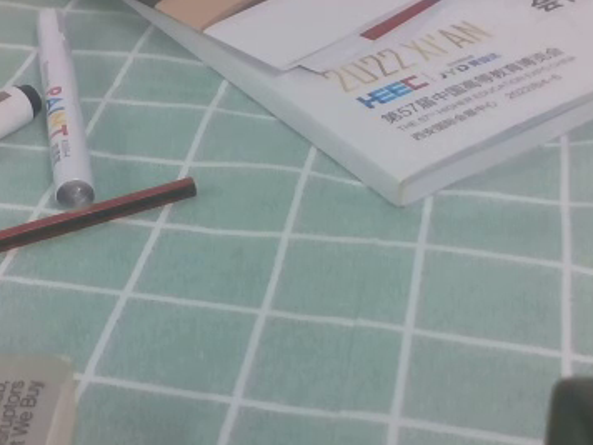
Q1. Quick one: depth of the surface at x=145, y=57?
(A) 32.1 centimetres (B) 47.3 centimetres
A1. B

Q2. What's the distance between the surface at x=145, y=57 and the surface at x=249, y=382?
(A) 36.0 centimetres (B) 7.7 centimetres (C) 21.5 centimetres (D) 12.8 centimetres
A2. C

Q3. Which one is less deep in the scene, the surface at x=249, y=382 or the surface at x=467, y=140?
(A) the surface at x=467, y=140 (B) the surface at x=249, y=382
A3. B

